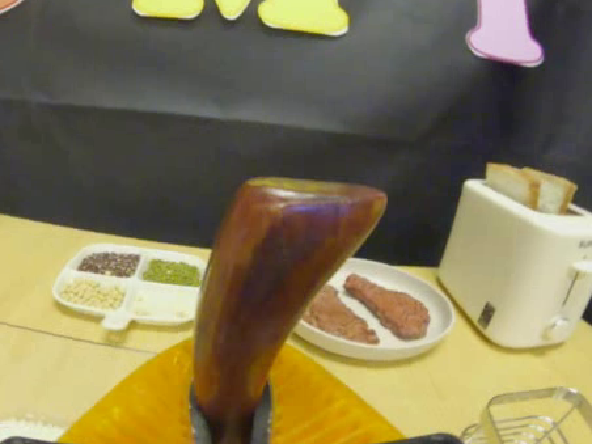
Input: What's the as-the-crow-flies distance from the surface at (557, 271) to the point at (278, 256)? Use inches.
Output: 16.1
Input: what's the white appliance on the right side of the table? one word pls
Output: Toaster
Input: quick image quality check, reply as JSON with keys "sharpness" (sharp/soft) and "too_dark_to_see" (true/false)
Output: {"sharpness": "soft", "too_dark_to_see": false}
Input: Camera distance of the surface at (250, 219)? Use inches.
Output: 3.0
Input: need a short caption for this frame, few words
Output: Gripper camera view of a tabletop with food
